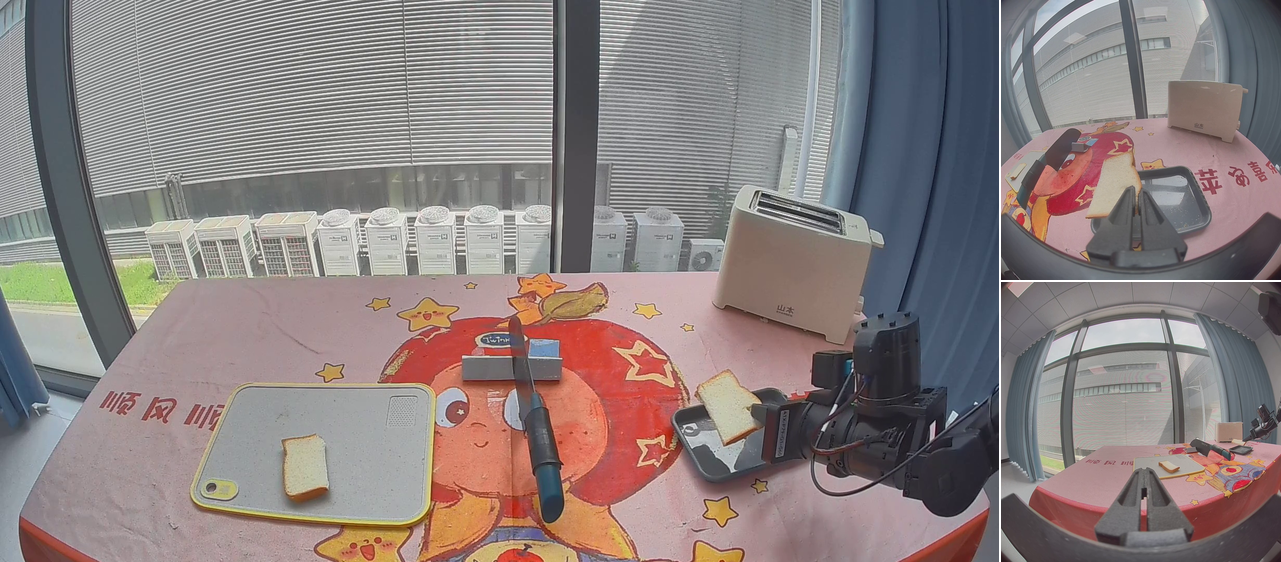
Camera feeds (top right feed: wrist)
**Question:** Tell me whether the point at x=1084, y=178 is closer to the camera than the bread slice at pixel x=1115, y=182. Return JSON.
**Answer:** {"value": false}

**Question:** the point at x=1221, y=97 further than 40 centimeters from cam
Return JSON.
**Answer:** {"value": false}

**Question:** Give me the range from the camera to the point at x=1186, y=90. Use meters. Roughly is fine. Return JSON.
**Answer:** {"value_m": 0.24}

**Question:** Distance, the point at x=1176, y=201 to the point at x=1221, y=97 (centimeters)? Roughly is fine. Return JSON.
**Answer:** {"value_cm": 26}

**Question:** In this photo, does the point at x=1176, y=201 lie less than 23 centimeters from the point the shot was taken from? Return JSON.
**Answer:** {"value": true}

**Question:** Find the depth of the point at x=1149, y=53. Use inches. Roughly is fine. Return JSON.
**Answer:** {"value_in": 23}

